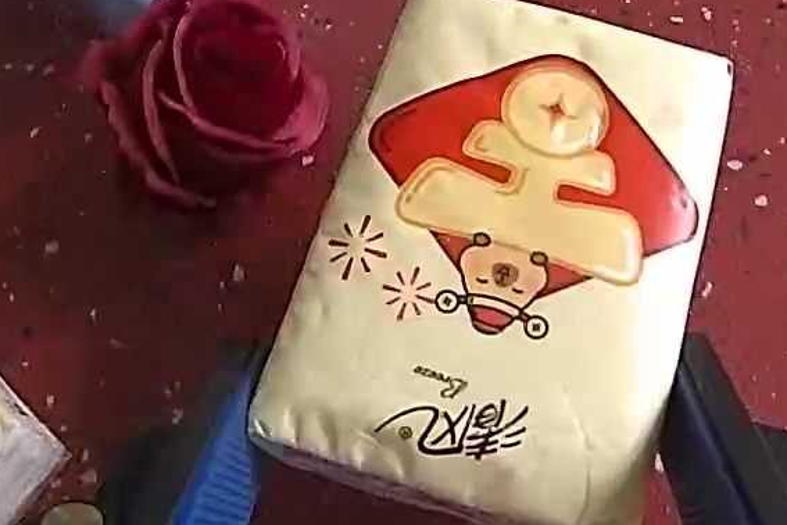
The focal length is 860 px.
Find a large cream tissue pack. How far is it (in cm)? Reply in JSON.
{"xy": [479, 336], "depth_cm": 10.3}
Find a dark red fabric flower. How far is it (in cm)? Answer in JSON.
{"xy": [208, 99], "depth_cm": 16.0}
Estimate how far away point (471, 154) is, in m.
0.115
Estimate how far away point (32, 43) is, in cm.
22.2
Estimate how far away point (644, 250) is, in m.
0.107
